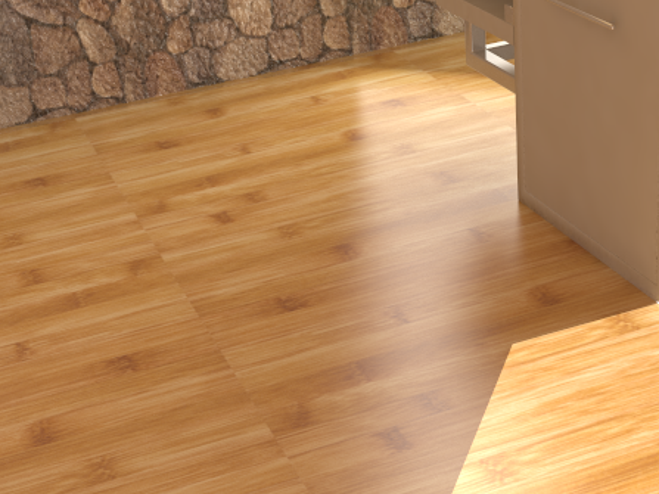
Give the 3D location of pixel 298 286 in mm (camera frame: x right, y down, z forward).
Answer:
(-54, 69, 2256)

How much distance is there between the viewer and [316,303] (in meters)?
2.20

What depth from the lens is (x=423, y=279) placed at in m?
2.24

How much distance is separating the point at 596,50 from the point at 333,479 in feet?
2.70

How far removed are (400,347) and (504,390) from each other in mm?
203

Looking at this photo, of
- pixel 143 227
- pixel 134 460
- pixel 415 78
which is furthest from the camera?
pixel 415 78

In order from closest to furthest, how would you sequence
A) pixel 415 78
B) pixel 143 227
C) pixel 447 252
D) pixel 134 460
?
pixel 134 460
pixel 447 252
pixel 143 227
pixel 415 78

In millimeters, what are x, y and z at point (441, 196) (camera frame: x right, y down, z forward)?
(216, -97, 2536)

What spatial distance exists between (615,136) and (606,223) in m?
0.17

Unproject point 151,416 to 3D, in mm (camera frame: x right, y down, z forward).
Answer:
(-264, 251, 1930)

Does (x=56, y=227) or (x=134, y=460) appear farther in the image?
(x=56, y=227)

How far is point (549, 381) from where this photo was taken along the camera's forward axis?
193 centimetres

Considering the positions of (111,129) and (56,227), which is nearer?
(56,227)

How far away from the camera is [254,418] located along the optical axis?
6.25ft

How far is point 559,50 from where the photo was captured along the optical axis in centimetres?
220

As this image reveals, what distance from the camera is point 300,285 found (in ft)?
7.42

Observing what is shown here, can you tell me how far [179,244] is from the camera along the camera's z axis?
245 cm

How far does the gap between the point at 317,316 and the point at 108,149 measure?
955mm

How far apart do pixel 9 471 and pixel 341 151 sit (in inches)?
46.7

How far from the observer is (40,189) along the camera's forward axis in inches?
108

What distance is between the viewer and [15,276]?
239 centimetres

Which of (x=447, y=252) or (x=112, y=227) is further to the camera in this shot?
(x=112, y=227)

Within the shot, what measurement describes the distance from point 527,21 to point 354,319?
0.61 meters
